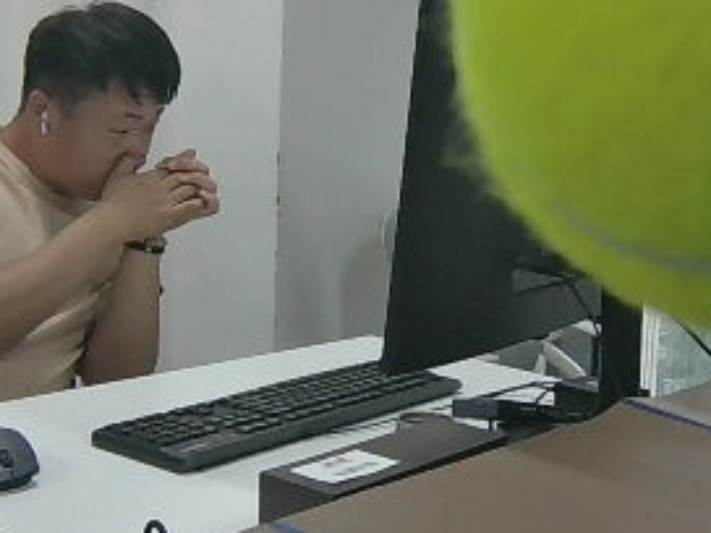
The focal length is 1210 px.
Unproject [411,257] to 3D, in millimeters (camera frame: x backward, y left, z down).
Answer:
(-992, -46, -8)

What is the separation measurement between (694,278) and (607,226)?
0.011 m

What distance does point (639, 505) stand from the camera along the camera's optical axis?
800 millimetres

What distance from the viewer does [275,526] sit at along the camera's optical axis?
75.4cm

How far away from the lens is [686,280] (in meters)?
0.115

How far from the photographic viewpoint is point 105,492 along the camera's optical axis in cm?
110.9

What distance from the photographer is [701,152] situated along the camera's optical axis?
0.328 ft

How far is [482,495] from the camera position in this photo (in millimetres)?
818

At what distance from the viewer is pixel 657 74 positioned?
9.8 cm

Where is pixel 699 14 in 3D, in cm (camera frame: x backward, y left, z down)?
(-9.4, -2.7, -2.0)

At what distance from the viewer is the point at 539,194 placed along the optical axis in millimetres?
116

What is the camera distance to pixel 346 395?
4.572ft

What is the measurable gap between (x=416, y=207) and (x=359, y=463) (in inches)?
8.37

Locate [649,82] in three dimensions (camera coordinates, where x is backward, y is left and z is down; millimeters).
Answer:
(-99, -24, -15)

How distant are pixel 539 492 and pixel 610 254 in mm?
726
